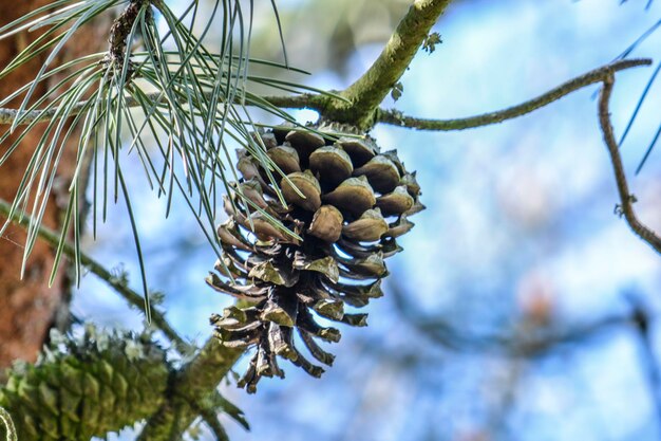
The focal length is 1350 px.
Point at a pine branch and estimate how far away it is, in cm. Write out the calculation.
Pixel: (509, 111)
Edge pixels: (378, 122), (650, 62)
Span in pixels = √((650 - 378)² + (122 - 62)²) = 279 px
True span ≈ 11.9 cm
Depth = focal length × true span / span in pixels = 1350 × 11.9 / 279 = 57.6 cm
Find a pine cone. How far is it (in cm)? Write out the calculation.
Pixel: (327, 252)
Edge pixels: (239, 383), (359, 138)
Span in pixels = √((359 - 239)² + (383 - 138)²) = 273 px
True span ≈ 10.7 cm
Depth = focal length × true span / span in pixels = 1350 × 10.7 / 273 = 52.9 cm
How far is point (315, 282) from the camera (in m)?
0.534
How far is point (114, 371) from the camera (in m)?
0.666
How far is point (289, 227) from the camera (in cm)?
52.7
